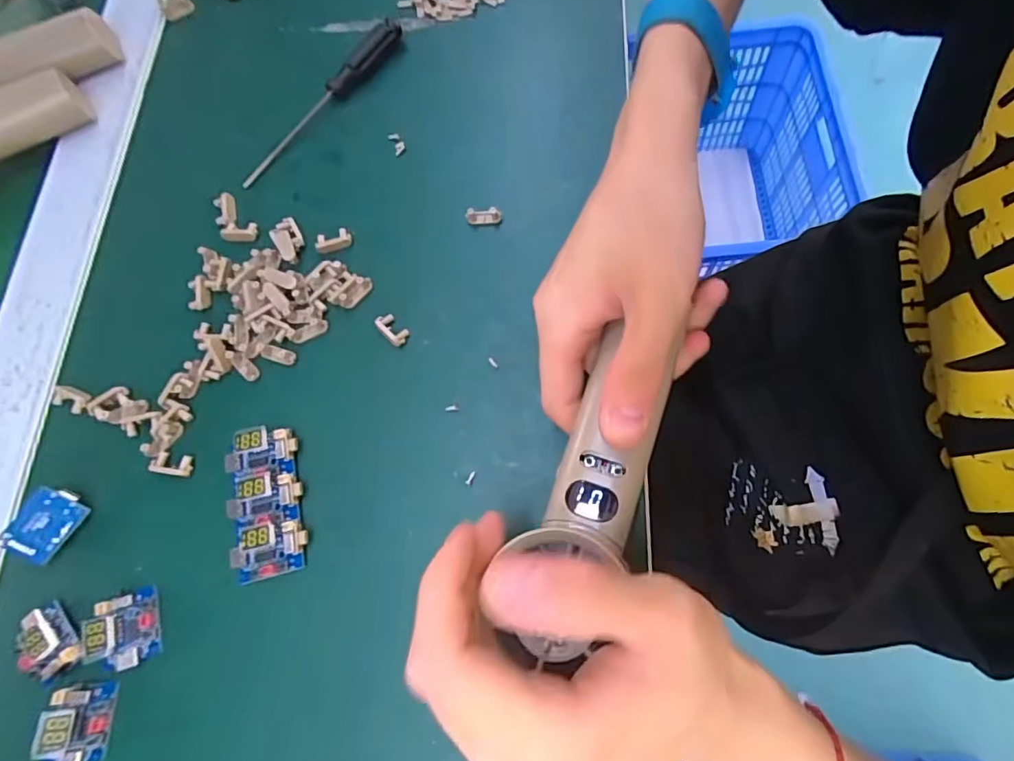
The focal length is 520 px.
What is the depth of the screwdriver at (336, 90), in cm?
30.8
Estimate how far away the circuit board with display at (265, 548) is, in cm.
23.6
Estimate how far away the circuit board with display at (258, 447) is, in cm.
24.8
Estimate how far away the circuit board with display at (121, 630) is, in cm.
22.6
